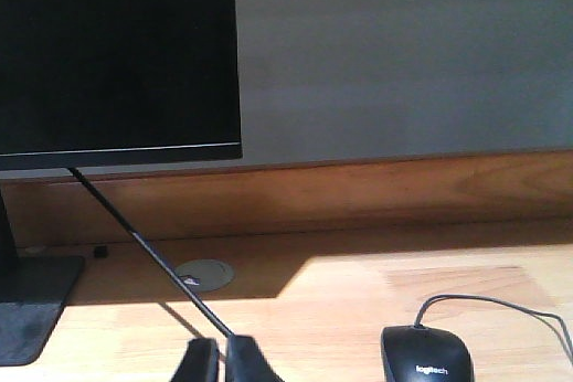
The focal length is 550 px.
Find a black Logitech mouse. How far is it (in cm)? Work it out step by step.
Pixel: (426, 362)
Edge pixels: (384, 372), (469, 357)
Span in pixels = sqrt((469 - 384)^2 + (372 - 357)^2) = 86 px
Actual span ≈ 6.0 cm
Depth = focal length * actual span / span in pixels = 550 * 6.0 / 86 = 38.4 cm
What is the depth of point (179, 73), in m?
0.403
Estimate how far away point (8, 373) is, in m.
0.452
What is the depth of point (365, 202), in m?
0.639
